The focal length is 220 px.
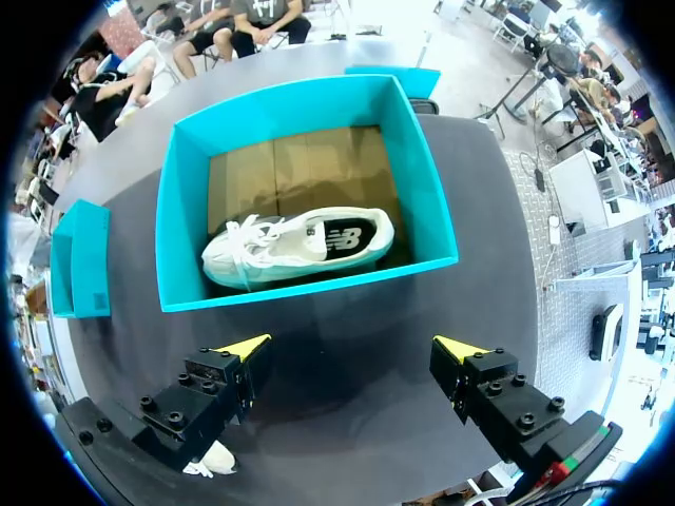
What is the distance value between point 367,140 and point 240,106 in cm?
24.0

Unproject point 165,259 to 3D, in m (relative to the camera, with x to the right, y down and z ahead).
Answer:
(-0.249, 0.001, 0.217)

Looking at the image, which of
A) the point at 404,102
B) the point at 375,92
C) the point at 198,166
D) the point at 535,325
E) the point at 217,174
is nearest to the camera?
the point at 404,102

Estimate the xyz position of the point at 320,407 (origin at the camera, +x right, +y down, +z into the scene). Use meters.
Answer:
(-0.059, 0.269, 0.335)

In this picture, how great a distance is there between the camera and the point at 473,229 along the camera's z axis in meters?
0.388

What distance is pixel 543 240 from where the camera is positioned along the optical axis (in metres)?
1.262

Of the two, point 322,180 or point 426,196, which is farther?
point 322,180

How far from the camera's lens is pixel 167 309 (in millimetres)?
200

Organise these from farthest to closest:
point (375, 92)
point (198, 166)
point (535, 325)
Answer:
point (535, 325) > point (198, 166) > point (375, 92)

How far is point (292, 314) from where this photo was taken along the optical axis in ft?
1.145

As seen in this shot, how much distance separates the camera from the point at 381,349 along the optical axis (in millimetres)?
354

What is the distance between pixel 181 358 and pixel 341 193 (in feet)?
1.514

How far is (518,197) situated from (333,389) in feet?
1.883

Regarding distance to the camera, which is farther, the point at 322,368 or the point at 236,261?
the point at 322,368

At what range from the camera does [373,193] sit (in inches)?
14.70

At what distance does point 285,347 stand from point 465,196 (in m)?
0.442

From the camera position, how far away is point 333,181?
37.0cm

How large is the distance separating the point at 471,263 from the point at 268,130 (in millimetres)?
454

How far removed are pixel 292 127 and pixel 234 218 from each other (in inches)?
7.80

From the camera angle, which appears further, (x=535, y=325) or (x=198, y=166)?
(x=535, y=325)

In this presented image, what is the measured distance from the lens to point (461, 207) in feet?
1.282

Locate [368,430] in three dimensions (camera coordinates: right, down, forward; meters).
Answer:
(0.031, 0.331, 0.334)

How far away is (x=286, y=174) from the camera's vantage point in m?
0.364
